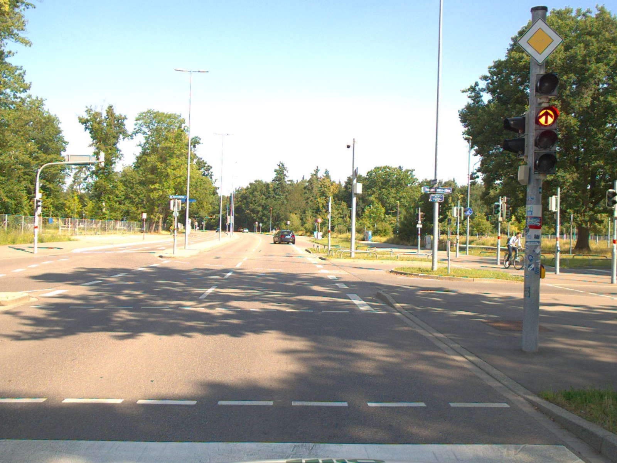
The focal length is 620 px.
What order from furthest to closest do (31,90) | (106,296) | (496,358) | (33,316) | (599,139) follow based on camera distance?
(31,90)
(599,139)
(106,296)
(33,316)
(496,358)

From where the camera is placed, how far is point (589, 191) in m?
52.5

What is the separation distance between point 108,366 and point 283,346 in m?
2.33

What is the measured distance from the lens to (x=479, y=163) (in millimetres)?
59102

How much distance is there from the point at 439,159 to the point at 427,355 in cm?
1676

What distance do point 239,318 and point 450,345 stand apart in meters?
3.85

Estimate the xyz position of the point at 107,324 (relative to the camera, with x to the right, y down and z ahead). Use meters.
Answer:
(-3.20, 1.41, 9.91)

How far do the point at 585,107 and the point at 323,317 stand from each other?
45309 millimetres

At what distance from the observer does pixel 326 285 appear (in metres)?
17.5

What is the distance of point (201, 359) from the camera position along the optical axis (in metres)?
7.33

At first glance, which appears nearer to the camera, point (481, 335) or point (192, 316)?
point (481, 335)

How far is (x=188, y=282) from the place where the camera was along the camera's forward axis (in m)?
17.8

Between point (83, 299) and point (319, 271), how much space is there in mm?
11081

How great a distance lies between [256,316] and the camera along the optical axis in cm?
1081

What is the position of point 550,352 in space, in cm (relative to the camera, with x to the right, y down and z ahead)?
(303, 145, 786)

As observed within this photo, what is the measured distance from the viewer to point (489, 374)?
6.78 meters

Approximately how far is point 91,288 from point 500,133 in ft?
149

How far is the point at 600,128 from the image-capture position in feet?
159

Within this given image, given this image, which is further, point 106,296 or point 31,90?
point 31,90

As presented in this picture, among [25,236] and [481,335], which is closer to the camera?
[481,335]

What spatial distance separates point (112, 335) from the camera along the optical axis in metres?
8.85

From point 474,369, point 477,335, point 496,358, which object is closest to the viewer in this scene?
point 474,369

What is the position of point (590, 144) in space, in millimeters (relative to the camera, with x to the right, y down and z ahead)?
(21745, -6390, 48156)
